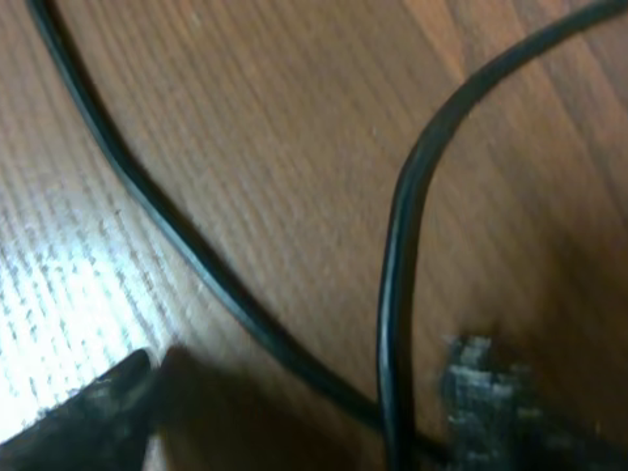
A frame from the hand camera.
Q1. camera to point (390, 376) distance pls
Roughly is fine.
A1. 4 in

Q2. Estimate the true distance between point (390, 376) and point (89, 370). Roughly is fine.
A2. 3 in

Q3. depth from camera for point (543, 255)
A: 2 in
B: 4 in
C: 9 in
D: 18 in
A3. B

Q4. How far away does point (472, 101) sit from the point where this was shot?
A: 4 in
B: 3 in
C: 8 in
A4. A

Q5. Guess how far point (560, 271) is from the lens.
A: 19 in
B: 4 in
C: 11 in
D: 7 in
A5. B

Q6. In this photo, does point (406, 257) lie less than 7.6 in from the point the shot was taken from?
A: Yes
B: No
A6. A

